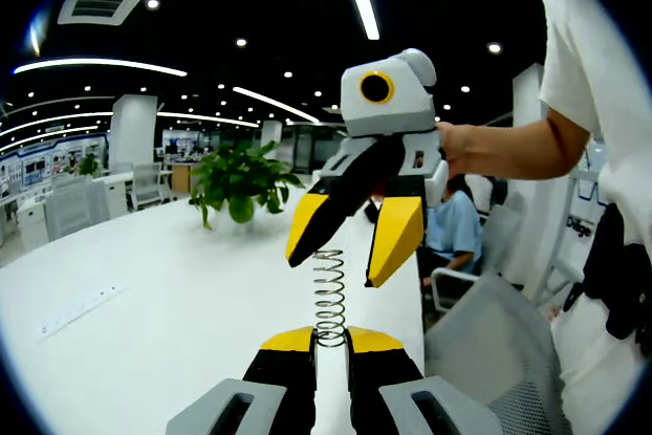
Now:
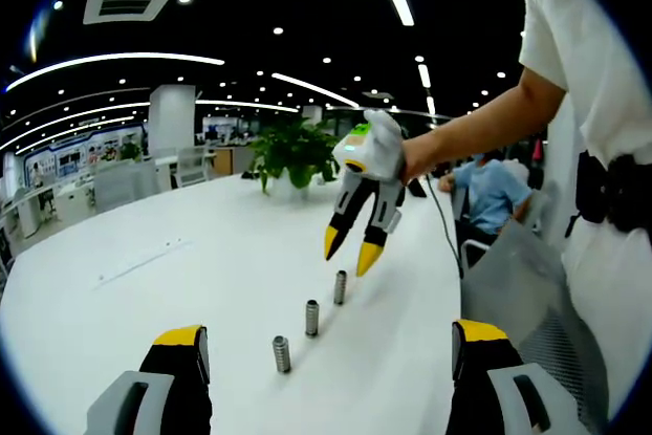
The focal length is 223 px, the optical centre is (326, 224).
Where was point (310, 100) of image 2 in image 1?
[271, 115]
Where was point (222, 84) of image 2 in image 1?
[184, 96]
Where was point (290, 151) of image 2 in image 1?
[229, 181]
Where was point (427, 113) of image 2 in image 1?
hidden
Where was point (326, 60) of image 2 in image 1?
[288, 74]
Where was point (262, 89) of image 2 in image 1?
[223, 103]
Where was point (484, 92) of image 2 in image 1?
[447, 107]
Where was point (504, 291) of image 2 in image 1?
[477, 358]
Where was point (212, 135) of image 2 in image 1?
[172, 149]
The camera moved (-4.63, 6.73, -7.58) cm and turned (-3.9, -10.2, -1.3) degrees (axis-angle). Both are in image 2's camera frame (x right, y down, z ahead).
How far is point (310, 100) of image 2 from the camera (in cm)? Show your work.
Match in image 1: (271, 115)
Lens distortion: too large to triangulate
Estimated depth ≈ 541.0 cm
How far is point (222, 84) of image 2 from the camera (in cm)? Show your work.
Match in image 1: (184, 96)
Lens distortion: too large to triangulate
Estimated depth ≈ 466.7 cm
